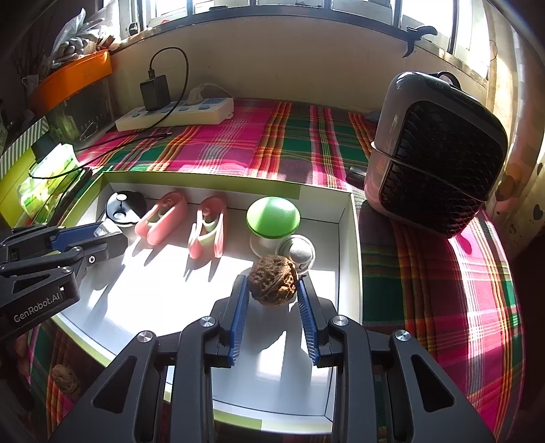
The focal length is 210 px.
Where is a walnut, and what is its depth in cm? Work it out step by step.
Position in the image: (271, 277)
Opposite edges: (271, 304), (273, 254)
Apparent size = √((273 − 271)² + (304 − 254)²) = 50 px
Physical size ≈ 2.8 cm
Depth = focal length × physical size / apparent size = 210 × 2.8 / 50 = 11.8 cm
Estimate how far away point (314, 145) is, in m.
0.258
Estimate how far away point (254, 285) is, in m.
0.111
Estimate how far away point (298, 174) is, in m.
0.212
